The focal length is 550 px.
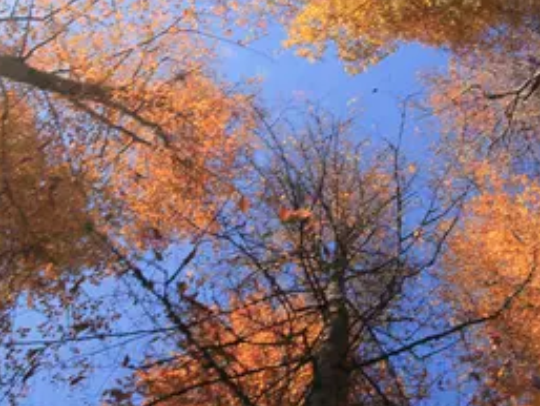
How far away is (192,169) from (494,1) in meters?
6.23

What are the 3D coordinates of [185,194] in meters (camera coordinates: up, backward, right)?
(0.22, -10.25, -1.43)

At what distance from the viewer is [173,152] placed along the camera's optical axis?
30.9ft

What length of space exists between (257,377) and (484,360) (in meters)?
7.00

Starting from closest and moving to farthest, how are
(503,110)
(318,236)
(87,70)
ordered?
(318,236) → (87,70) → (503,110)

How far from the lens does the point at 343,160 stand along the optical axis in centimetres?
943

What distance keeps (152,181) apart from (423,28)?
5708mm

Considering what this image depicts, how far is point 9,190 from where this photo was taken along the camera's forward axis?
26.6 ft

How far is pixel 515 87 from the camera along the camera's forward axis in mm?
10416

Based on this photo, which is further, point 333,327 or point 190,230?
point 190,230

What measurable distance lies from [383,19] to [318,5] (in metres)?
1.24

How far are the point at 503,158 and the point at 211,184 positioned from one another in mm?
5719

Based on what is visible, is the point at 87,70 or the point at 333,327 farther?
the point at 87,70

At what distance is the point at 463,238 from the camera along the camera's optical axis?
14.7m

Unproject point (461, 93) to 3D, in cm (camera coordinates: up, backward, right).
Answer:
(234, -1117, 412)

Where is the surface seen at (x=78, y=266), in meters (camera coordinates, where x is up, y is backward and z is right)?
(-0.88, -9.22, -2.85)

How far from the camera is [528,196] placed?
1104cm

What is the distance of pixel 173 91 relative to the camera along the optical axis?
953cm

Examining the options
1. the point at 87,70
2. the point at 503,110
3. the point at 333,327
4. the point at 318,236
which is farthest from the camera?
the point at 503,110

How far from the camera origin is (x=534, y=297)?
1146 cm

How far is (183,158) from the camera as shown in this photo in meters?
9.82

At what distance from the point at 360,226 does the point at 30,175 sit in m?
5.66

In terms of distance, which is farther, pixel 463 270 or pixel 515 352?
pixel 463 270
